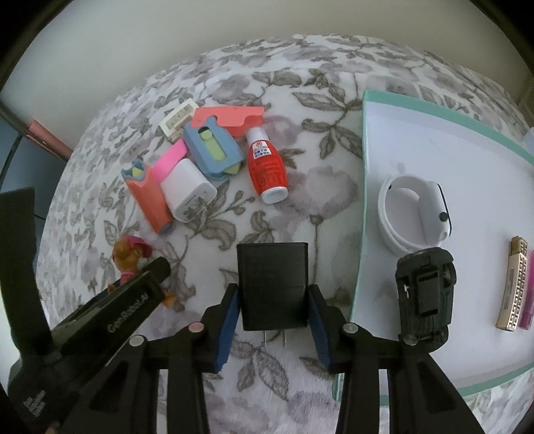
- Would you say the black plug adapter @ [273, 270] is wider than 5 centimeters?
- No.
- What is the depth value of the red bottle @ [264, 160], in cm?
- About 15.0 centimeters.
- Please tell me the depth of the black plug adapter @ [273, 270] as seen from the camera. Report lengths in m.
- About 0.107 meters.
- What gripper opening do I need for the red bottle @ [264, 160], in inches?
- About 1.1 inches.
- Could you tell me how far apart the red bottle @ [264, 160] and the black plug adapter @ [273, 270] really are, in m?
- About 0.087 meters.
